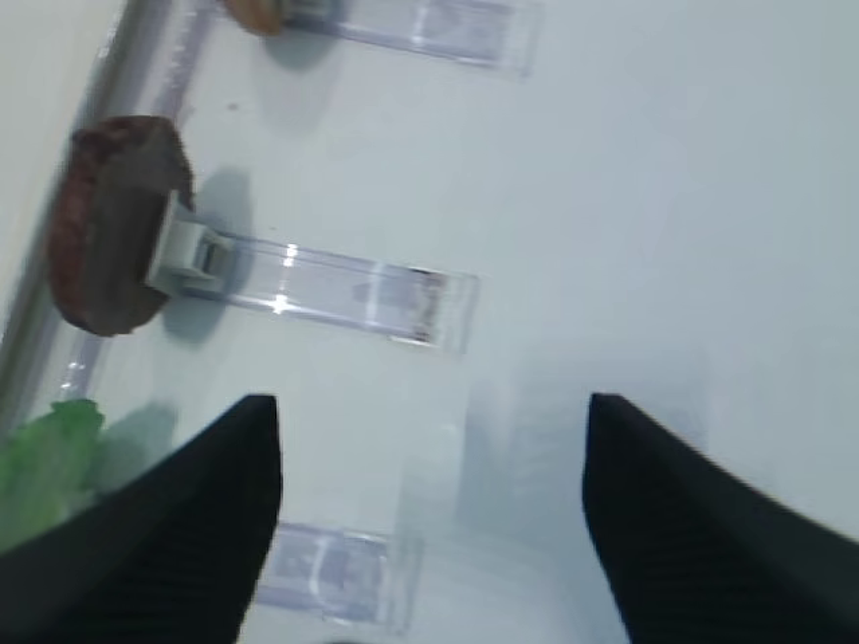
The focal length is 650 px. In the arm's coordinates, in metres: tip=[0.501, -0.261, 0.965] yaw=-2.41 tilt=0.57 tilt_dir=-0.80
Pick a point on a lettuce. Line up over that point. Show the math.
Lettuce: pixel (46, 459)
Going straight down, the gripper lands at: (439, 432)
Error right in the image ≈ -0.141 m
Error up in the image ≈ -0.009 m
Image right, in the arm's axes = (cos(yaw), sin(yaw)) = (cos(-2.41), sin(-2.41)) = (-0.744, -0.668)
Image up, in the arm's axes = (-sin(yaw), cos(yaw)) = (0.668, -0.744)
Move = error right * image right + error up * image up = -0.141 * (-0.744, -0.668) + (-0.009) * (0.668, -0.744) = (0.099, 0.101) m
Goal = tip + move = (0.501, -0.261) + (0.099, 0.101) = (0.600, -0.160) m
Distance to move = sqrt(0.099^2 + 0.101^2) = 0.141 m
Lined up to begin with (within 0.02 m)? 0.141 >= 0.02, so no
